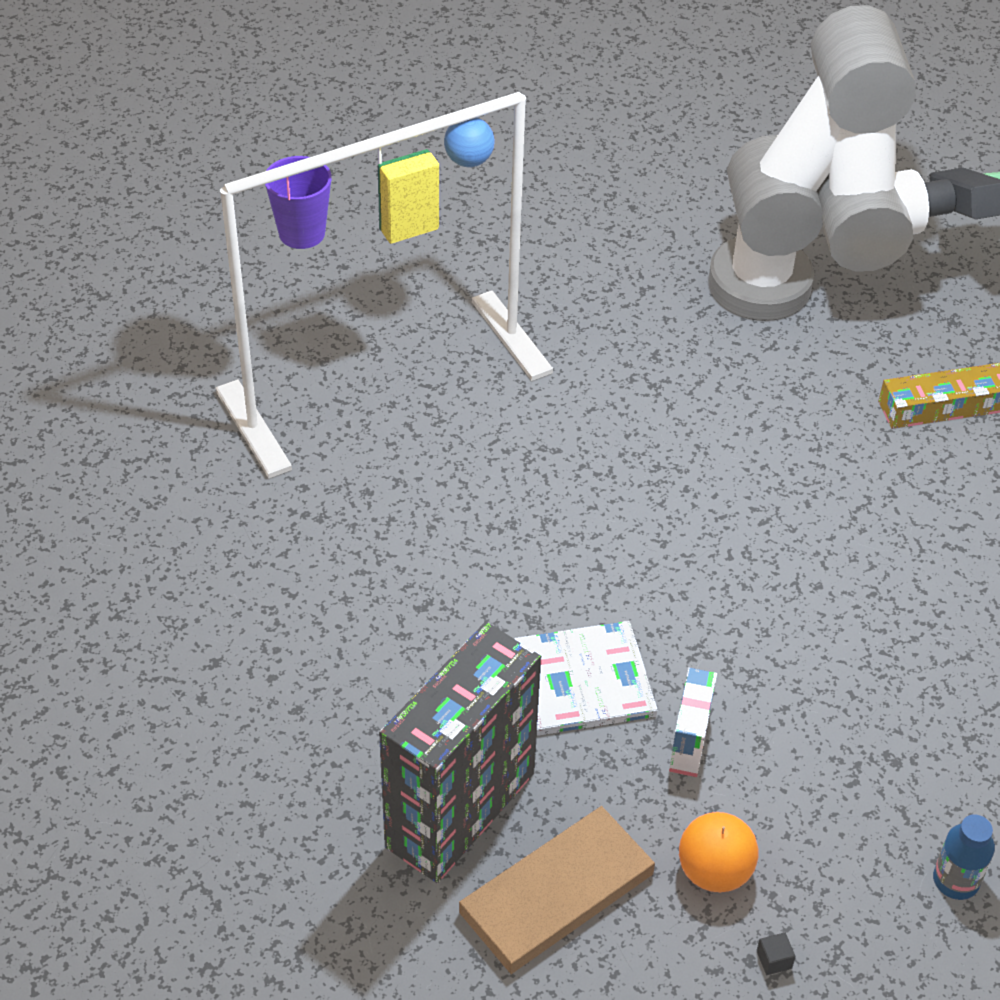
<question>Quick one: depth of the cube at (775, 953)?</question>
<answer>About 1.81 metres.</answer>
<question>Is the box at (459, 750) further away from the camera than the ball at (469, 142)? True or false?</question>
<answer>False.</answer>
<question>How far away does pixel (641, 159) sit from the point where this was shot?</question>
<answer>About 2.64 metres.</answer>
<question>Is pixel (511, 751) nearer the camera than pixel (782, 176), or is it the reverse?</question>
<answer>Pixel (511, 751).</answer>
<question>Now find how far pixel (641, 159) is from the box at (459, 750).</question>
<answer>About 1.16 metres.</answer>
<question>Find the distance between pixel (731, 147) and the camera.</question>
<answer>About 2.66 metres.</answer>
<question>What's the z-distance of pixel (95, 99) from the camera?</question>
<answer>About 2.70 metres.</answer>
